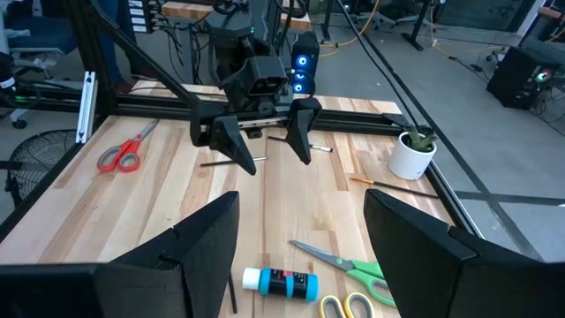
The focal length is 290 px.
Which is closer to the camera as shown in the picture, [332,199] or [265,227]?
[265,227]

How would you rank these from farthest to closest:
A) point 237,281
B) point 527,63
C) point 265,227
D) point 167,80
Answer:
point 527,63
point 167,80
point 265,227
point 237,281

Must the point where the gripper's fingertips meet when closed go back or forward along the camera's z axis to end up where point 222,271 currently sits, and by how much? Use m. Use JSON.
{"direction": "back", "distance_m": 0.025}

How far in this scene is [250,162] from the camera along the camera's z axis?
1.114ft

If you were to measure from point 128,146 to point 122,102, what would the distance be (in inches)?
6.95

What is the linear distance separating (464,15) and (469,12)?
0.066 meters

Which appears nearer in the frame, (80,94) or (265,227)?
(265,227)

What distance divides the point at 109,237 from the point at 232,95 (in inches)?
11.13

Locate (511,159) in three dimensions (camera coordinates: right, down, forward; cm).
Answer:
(179.9, 1.7, 222.6)

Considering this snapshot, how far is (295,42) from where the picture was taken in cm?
223.7

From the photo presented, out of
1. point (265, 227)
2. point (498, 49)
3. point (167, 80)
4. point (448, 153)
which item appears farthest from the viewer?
point (498, 49)

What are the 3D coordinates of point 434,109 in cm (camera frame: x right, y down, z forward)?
(147.2, -46.4, 275.0)

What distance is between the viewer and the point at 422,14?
4220 mm

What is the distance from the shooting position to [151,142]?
61.0 centimetres

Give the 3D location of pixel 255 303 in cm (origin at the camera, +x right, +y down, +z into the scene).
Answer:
(-3.5, 19.3, 37.8)

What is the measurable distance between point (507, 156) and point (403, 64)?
5.806 feet

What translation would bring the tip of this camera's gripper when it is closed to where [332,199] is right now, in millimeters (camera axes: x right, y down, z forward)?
(84, 60, 428)

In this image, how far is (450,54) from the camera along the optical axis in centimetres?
407.8

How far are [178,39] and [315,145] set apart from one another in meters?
1.386

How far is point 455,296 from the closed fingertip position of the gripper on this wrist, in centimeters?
5.6

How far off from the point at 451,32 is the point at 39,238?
5820 millimetres

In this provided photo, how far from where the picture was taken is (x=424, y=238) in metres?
0.071

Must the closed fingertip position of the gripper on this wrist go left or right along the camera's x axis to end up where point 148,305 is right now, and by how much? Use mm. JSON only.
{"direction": "left", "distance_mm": 32}

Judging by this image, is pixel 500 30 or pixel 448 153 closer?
pixel 448 153

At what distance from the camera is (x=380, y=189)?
0.569 meters

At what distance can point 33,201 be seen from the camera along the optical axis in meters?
0.464

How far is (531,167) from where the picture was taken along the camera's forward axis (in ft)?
7.113
